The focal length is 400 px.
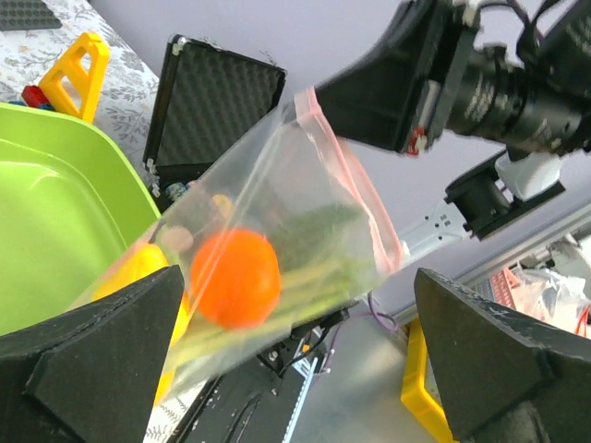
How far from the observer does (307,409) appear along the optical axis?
59.7 centimetres

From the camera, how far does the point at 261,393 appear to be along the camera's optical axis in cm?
55.5

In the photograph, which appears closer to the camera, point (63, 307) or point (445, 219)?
point (63, 307)

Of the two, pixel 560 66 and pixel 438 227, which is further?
pixel 438 227

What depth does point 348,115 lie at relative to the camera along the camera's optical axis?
0.898ft

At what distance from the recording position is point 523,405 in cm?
7.5

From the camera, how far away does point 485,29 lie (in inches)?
26.64

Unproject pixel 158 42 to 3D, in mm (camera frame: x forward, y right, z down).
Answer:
(882, -303, -396)

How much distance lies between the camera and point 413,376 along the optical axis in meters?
0.793

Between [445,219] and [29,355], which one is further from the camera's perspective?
[445,219]

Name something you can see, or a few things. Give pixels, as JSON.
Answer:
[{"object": "pinkish zipper", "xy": [353, 176]}, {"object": "bag", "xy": [278, 240]}]

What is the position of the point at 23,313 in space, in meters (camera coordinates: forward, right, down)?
(0.405, -0.278, 0.094)

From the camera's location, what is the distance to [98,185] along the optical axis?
1.775 ft

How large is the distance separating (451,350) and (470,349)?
0.014 meters

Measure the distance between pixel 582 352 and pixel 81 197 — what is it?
1.905 feet

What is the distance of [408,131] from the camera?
0.261m

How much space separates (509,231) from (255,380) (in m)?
0.587

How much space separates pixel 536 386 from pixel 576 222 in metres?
0.824
